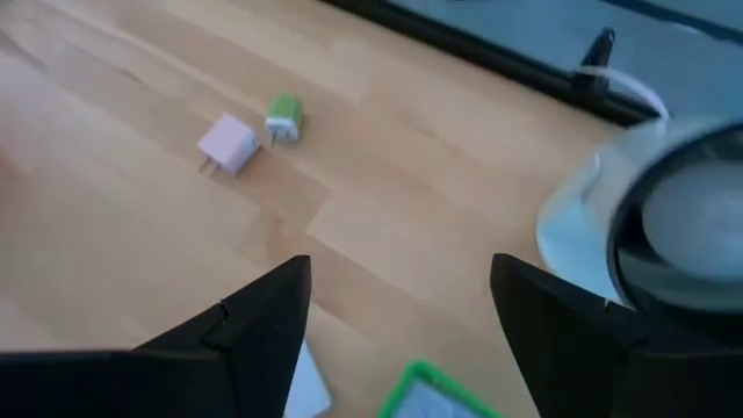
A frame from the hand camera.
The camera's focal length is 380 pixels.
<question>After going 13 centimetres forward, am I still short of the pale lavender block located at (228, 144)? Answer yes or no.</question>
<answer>yes</answer>
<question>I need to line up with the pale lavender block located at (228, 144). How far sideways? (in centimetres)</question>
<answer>left by 14.3 centimetres</answer>
